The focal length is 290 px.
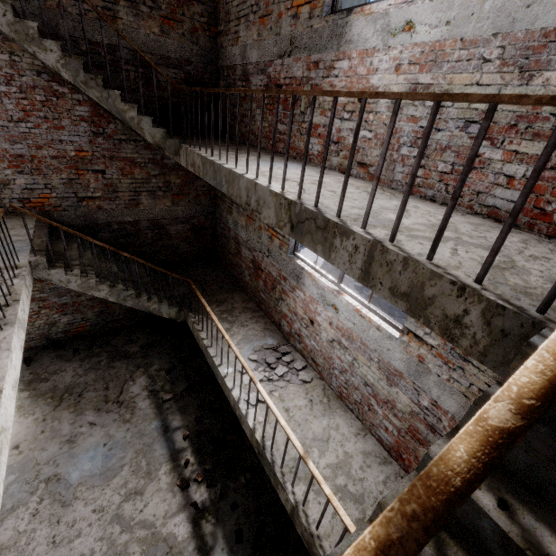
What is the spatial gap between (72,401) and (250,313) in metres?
4.30

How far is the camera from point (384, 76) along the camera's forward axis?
3.27 m

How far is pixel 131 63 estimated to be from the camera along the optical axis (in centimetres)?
589

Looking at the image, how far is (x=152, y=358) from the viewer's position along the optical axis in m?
7.60

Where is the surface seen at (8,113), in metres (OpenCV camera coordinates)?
(-4.91, -2.99, 5.32)

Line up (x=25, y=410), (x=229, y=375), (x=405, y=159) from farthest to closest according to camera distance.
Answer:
1. (x=25, y=410)
2. (x=229, y=375)
3. (x=405, y=159)

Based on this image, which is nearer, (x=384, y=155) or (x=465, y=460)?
(x=465, y=460)

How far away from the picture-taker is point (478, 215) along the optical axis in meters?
2.71

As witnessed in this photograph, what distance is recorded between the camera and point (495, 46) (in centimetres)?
240

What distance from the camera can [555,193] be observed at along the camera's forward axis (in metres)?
2.24

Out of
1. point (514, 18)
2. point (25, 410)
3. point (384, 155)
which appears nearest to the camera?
point (384, 155)

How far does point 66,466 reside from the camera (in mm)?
5188

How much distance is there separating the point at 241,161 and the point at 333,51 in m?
1.86

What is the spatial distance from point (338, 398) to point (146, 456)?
383 cm

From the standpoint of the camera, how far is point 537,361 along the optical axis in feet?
1.84

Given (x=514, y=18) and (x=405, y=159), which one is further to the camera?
(x=405, y=159)

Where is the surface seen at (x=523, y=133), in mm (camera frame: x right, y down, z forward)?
(1992, -1170, 2345)

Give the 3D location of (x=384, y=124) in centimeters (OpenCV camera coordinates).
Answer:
(124, -178, 338)

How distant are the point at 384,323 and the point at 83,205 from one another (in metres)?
6.83

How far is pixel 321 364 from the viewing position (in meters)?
5.26

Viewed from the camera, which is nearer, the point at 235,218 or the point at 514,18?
the point at 514,18

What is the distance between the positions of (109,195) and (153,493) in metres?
6.19

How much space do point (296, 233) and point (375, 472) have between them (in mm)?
3614
